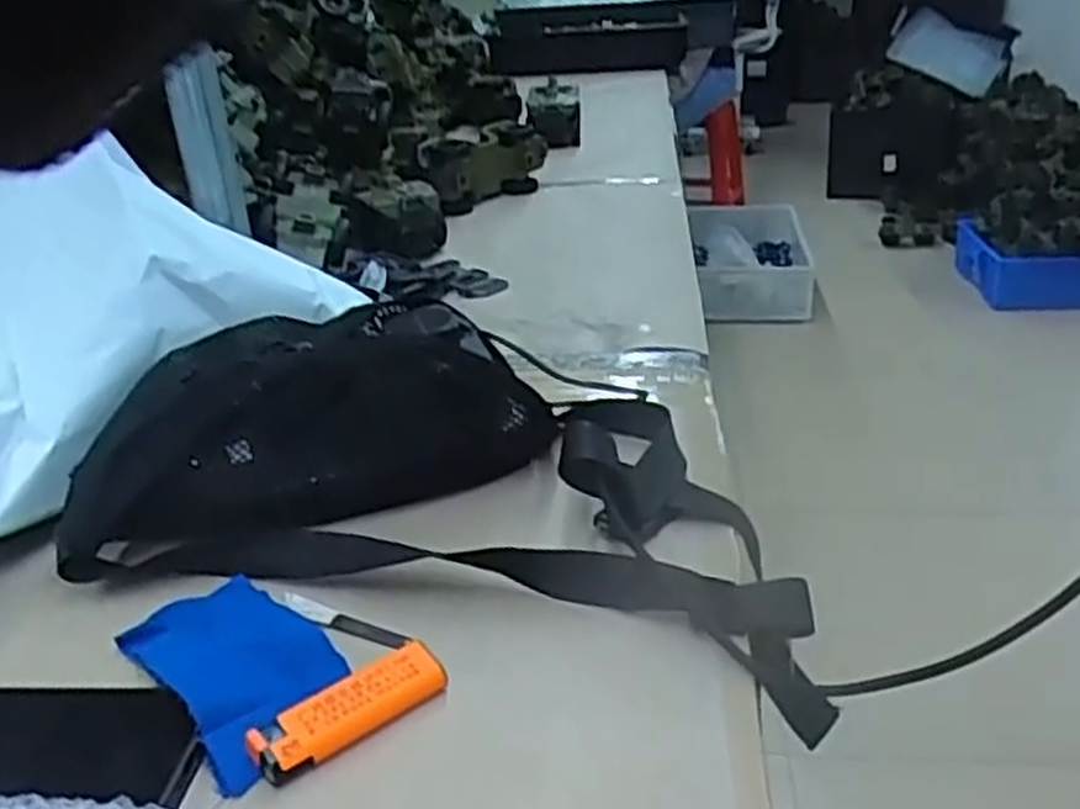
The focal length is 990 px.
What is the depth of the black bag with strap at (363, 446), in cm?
52.3
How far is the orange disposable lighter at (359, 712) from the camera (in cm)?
39.8
